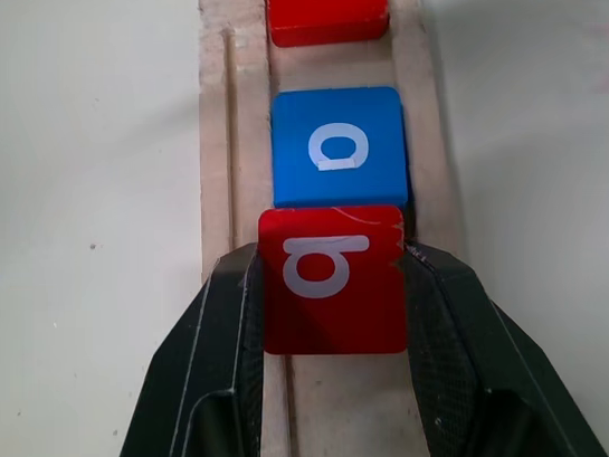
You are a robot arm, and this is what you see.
Estimate, in the real 3D scene, the distance from pixel column 438, row 199 to pixel column 314, row 339. Measure in millimetres.
~52 mm.

Estimate, in the real 3D scene, the distance from pixel column 439, row 64 to pixel column 267, row 22. Measure in millimetres.
~54 mm.

Estimate, in the real 3D scene, the distance from pixel column 311, row 164 to pixel column 339, row 445. Measure in millimetres.
~69 mm.

Depth of pixel column 0, row 298 from the viewer (millimetres)?
~138 mm.

Distance from camera to pixel column 311, row 164: does it exceed 70 mm? Yes or no?
Yes.

depth from camera for pixel column 314, row 339
Measure in millimetres.
~98 mm.

what depth is pixel column 438, row 199 at
Measure in millimetres.
~120 mm.

Tell me the distance between the camera and pixel column 439, row 64. Measure in millimetres.
~136 mm.

